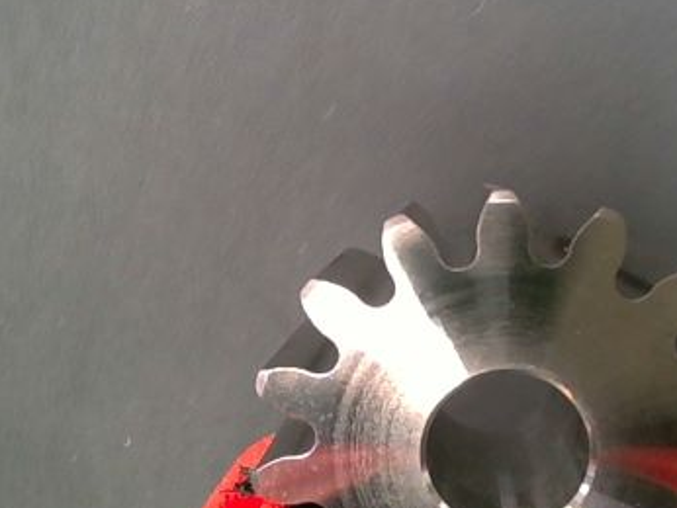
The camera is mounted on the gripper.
1. depth from camera for point (61, 79)
Close to 5.6 inches.
2. depth from camera for point (135, 333)
Close to 5.8 inches.
3. depth from camera for point (415, 94)
Close to 5.5 inches.
4. depth from camera for point (476, 356)
Close to 2.8 inches.
